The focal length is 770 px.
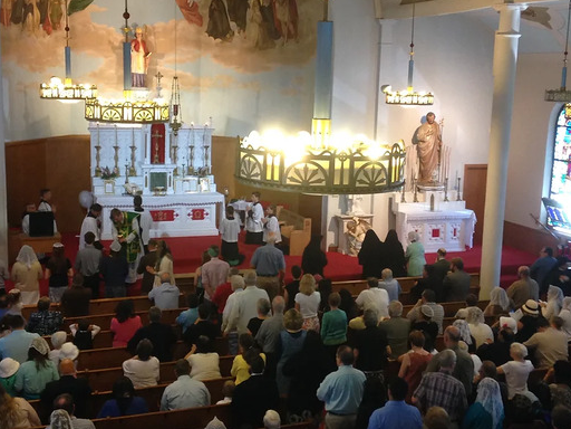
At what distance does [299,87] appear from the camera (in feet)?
63.5

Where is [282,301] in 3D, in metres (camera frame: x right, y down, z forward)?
(-0.03, 0.93, 8.38)

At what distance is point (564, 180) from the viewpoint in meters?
17.8

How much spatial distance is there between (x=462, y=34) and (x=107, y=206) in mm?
9053

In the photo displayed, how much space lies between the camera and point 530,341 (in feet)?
28.8

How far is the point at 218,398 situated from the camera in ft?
26.9

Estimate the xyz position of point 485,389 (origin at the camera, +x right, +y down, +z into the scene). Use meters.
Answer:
(1.73, 1.51, 6.71)

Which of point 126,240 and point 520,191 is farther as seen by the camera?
point 520,191

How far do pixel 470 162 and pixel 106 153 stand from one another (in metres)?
8.65

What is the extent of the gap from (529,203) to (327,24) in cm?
1523

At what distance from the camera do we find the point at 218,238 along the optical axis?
17.7m

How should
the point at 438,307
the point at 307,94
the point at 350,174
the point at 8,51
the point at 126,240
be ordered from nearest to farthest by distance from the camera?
the point at 350,174
the point at 438,307
the point at 126,240
the point at 8,51
the point at 307,94

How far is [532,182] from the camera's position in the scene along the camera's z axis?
18.5 meters

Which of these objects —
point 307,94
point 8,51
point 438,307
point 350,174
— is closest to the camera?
point 350,174

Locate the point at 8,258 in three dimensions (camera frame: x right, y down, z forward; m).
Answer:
(-5.36, 0.85, 14.92)

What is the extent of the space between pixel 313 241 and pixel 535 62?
28.2ft

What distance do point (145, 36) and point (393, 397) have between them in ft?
48.3

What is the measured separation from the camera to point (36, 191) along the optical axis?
58.3 ft

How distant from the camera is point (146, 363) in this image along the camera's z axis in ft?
25.8

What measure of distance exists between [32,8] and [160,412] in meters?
12.0

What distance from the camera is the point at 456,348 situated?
7.53 meters

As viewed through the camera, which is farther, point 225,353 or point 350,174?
point 225,353
